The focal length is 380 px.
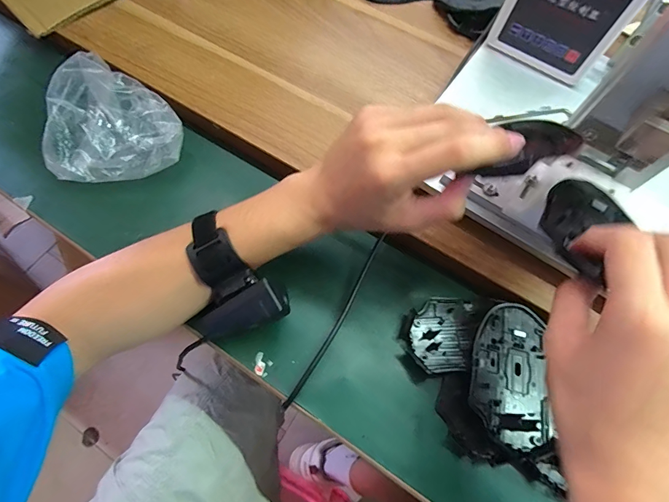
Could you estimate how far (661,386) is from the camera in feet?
0.62

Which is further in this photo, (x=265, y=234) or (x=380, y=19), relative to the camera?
(x=380, y=19)

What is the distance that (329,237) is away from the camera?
372mm

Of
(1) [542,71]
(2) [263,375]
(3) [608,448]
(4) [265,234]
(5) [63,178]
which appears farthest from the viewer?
(1) [542,71]

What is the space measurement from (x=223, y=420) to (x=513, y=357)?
32.1 cm

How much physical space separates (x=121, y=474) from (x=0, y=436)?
0.778ft

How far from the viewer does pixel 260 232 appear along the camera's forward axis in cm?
29.2

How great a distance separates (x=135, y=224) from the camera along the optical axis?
0.40 meters

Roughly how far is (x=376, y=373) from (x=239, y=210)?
0.599 ft

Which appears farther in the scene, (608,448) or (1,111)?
(1,111)

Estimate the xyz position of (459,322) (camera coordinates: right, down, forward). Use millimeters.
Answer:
(113, 65, 355)

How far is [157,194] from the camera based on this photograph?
39.9 cm

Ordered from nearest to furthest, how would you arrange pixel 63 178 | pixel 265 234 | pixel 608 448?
pixel 608 448 → pixel 265 234 → pixel 63 178

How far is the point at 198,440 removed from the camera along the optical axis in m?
0.41

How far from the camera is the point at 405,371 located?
342 millimetres

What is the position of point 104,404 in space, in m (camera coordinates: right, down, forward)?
(-0.606, 0.404, 0.960)

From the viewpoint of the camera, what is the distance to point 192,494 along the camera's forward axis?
1.308ft

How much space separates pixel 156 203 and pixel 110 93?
116 mm

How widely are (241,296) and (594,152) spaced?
312mm

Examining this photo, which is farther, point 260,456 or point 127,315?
point 260,456

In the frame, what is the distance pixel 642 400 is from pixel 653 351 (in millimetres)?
24

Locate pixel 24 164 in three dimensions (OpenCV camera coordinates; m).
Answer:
(-0.328, -0.091, 0.382)

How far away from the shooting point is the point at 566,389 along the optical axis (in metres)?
0.22
